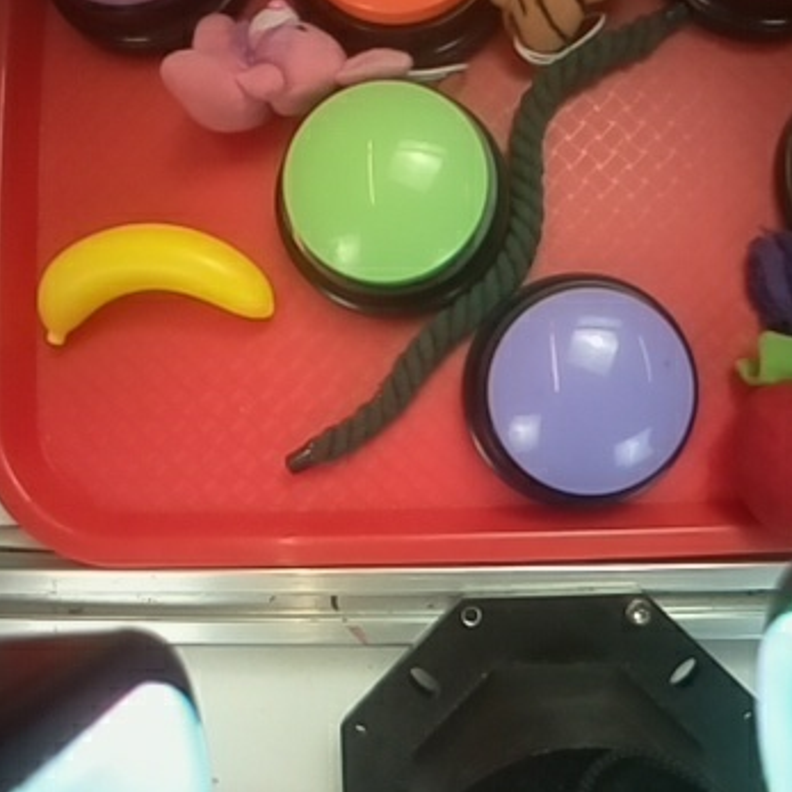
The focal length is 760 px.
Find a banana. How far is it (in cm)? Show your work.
Location: (151, 275)
Edge pixels: (37, 292), (257, 264)
Size in the image = sqrt((257 - 37)^2 + (292 - 264)^2) = 222 px
Physical size ≈ 8.2 cm
Distance from the camera = focal length * physical size / size in the image = 760 * 8.2 / 222 = 28.1 cm
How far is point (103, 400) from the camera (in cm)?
28.1
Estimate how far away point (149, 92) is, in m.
0.282
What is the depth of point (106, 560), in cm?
26.8
